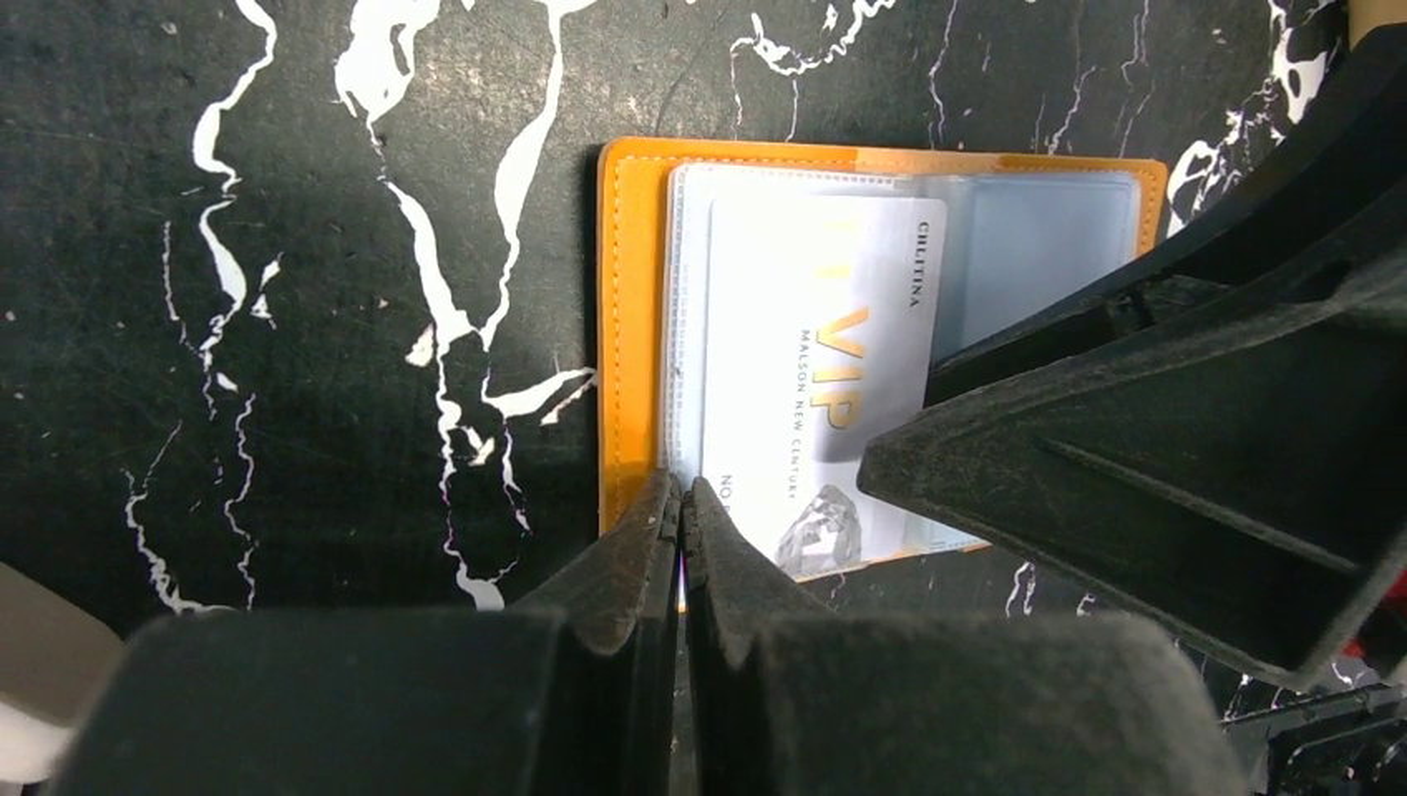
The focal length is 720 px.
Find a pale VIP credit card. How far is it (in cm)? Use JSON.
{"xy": [823, 261], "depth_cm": 14.7}
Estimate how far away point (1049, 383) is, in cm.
12.7
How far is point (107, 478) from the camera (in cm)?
11.6
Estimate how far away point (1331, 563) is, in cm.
11.0
